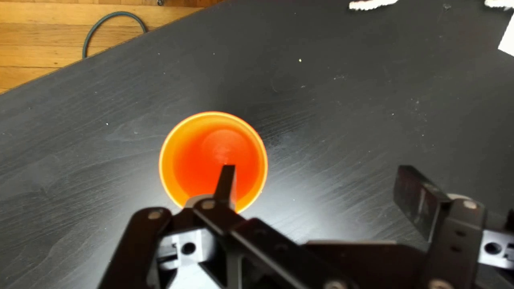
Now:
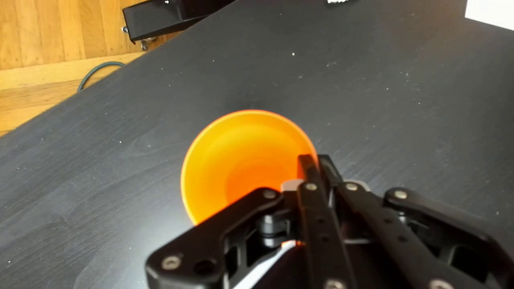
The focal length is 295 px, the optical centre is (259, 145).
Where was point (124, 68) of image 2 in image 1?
[119, 47]
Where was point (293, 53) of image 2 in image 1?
[300, 59]
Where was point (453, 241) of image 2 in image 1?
on the gripper
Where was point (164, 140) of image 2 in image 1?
[152, 129]
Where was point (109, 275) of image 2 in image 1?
[82, 249]
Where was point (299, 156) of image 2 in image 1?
moved
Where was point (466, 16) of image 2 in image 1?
[500, 48]
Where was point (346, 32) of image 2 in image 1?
[363, 44]
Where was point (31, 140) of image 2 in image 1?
[18, 107]
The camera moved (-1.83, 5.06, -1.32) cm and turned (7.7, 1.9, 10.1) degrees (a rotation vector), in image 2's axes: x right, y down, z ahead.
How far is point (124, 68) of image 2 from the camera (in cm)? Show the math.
Match in image 1: (119, 47)
Lens distortion: small
Without the rotation = (119, 47) rotated by (-7.7, -1.9, -10.1) degrees = (100, 114)
Parallax in y = 114 - 68 = 46 px
Pixels from centre = 114 - 145 = -31 px
Depth = (focal length * move down - pixels from centre * move ahead) / parallax = (295 * 5.06 - (-31) * (-1.32)) / 46 = (1492.7 - 40.92) / 46 = 1451.78 / 46 = 31.6 cm
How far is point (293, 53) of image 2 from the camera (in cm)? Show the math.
Match in image 1: (300, 59)
Lens distortion: small
Without the rotation = (300, 59) rotated by (-7.7, -1.9, -10.1) degrees = (277, 96)
Parallax in y = 96 - 53 = 43 px
Pixels from centre = 96 - 145 = -49 px
Depth = (focal length * move down - pixels from centre * move ahead) / parallax = (295 * 5.06 - (-49) * (-1.32)) / 43 = (1492.7 - 64.68) / 43 = 1428.02 / 43 = 33.2 cm
